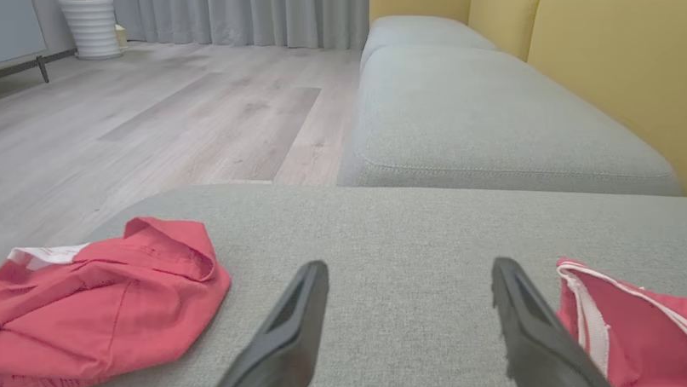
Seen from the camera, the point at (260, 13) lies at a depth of 372.4 centimeters.
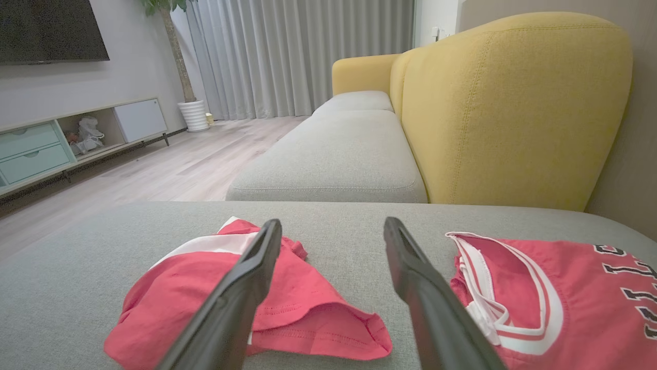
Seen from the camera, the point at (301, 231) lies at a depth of 39.8 centimeters.
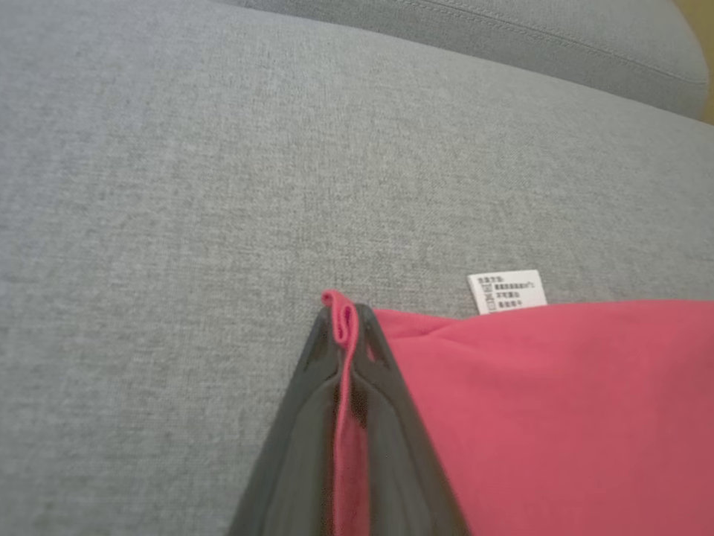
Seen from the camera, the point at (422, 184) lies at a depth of 13.6 centimeters.
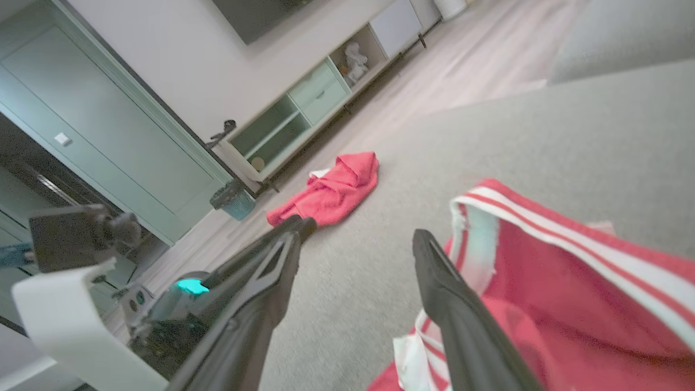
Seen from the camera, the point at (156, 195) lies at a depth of 258.0 centimeters.
